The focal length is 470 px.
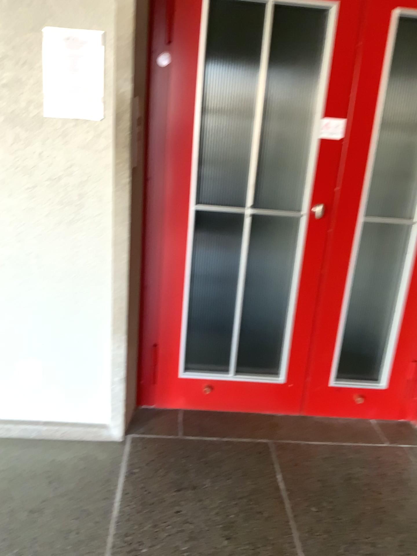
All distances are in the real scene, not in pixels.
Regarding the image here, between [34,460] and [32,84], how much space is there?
1.53 m

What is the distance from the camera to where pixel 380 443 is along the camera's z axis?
2307mm

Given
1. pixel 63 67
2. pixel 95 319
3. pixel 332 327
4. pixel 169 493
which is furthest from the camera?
pixel 332 327

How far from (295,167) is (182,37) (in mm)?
733

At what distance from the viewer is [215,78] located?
4.03m

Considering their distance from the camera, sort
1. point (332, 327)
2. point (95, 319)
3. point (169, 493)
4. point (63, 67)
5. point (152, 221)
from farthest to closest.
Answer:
point (332, 327) > point (152, 221) > point (95, 319) > point (169, 493) > point (63, 67)

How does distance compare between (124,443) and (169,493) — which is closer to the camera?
(169,493)

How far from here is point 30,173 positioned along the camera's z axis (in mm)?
1834

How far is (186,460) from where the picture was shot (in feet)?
6.79

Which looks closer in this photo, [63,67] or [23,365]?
[63,67]

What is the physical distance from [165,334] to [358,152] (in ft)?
4.11

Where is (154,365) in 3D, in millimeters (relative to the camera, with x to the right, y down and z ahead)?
(-280, 450, 2369)

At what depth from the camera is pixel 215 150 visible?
2.13 meters

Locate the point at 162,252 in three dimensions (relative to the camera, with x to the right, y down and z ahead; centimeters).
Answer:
(-22, -12, 221)

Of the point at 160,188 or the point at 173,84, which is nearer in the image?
the point at 173,84

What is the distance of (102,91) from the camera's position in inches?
69.1

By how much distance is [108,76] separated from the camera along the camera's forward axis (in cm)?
174

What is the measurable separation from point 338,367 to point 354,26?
1603 mm

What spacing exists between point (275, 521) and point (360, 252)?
128 cm

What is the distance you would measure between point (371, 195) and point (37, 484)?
1.93 meters

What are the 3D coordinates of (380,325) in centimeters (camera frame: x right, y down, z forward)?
(90, 26, 246)

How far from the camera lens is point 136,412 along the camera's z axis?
2.35m

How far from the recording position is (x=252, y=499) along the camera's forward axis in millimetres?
1883
